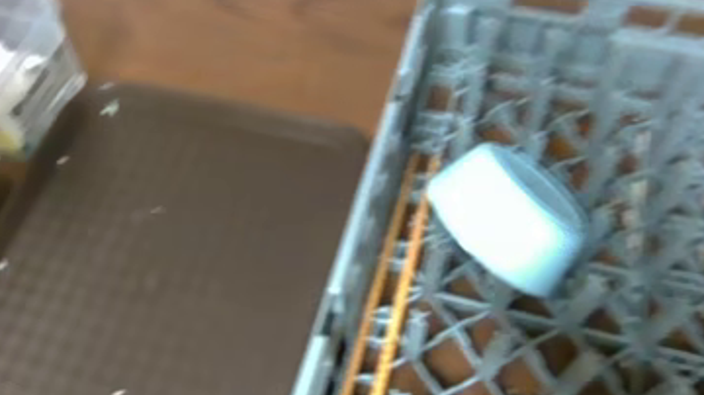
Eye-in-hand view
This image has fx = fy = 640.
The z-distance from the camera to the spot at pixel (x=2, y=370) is 474 millimeters.
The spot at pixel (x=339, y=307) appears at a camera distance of 405 millimeters.
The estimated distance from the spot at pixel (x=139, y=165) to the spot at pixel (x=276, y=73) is 160 millimeters.
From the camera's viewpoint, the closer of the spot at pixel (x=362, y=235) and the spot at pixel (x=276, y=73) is the spot at pixel (x=362, y=235).
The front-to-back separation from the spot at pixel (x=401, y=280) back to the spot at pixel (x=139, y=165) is 82 millimeters.
